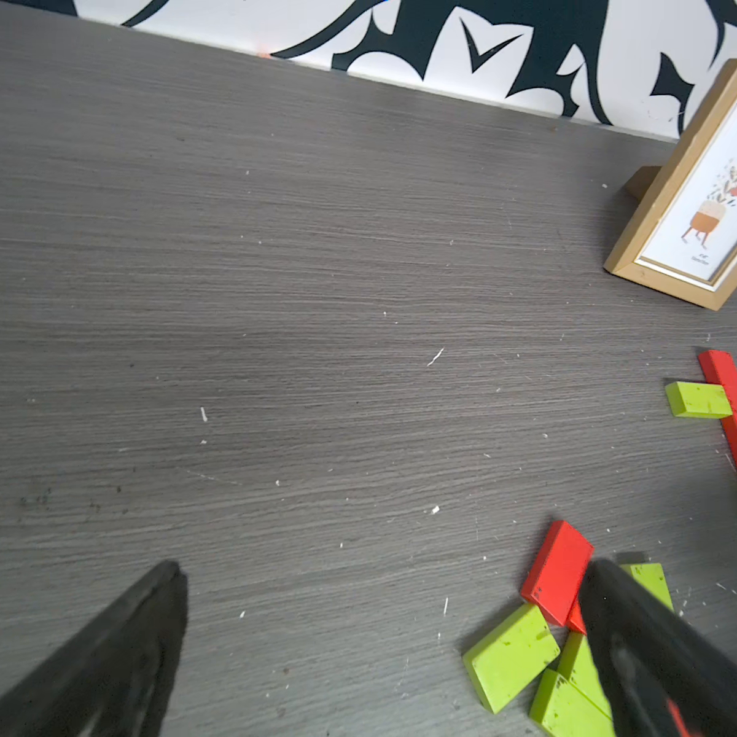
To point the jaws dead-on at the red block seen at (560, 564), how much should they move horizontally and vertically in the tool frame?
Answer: The in-plane displacement from the gripper axis to the red block seen at (560, 564) amounts to 13.1cm to the right and 17.1cm down.
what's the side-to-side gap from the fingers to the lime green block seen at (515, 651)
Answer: For the lime green block seen at (515, 651): 8.9cm to the right.
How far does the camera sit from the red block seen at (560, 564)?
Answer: 29.5cm from the camera.
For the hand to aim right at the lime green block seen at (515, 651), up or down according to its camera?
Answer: It has to go down to point at the lime green block seen at (515, 651).
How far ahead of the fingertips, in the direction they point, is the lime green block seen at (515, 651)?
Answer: 9.2cm along the approach axis.
